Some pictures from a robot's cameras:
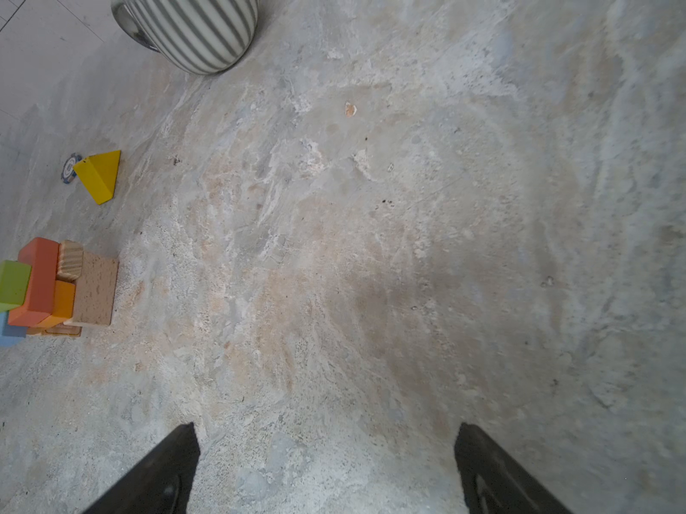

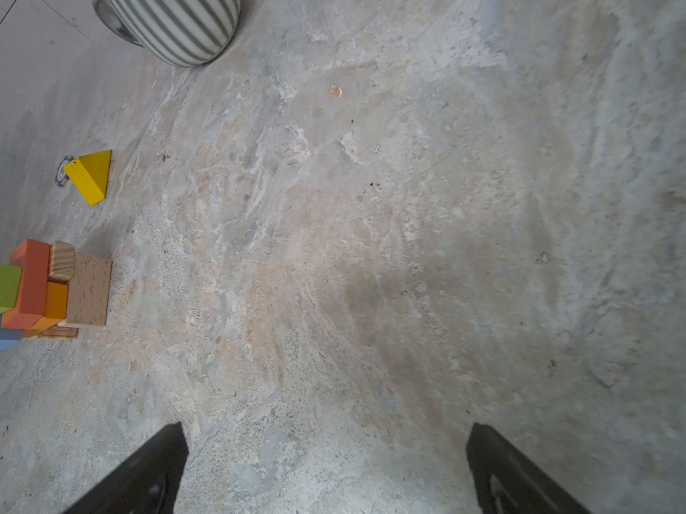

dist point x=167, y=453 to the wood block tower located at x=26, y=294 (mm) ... 228
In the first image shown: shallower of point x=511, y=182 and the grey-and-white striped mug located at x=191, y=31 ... point x=511, y=182
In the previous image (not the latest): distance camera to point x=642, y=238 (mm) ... 122
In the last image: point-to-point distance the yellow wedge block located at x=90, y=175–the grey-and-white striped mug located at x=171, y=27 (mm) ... 171
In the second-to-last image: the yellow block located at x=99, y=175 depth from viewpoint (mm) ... 291
